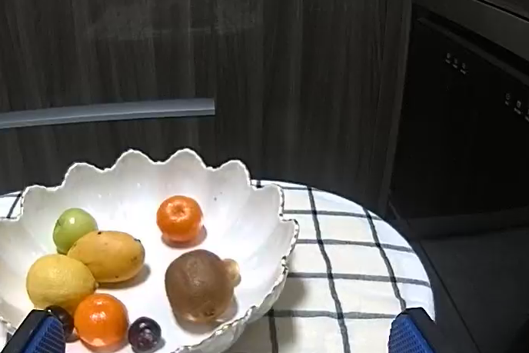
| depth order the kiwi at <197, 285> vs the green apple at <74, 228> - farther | The green apple. |
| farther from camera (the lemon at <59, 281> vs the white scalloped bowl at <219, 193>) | The white scalloped bowl. |
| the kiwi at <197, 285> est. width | 5.9 cm. |
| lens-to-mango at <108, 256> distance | 42.3 cm. |
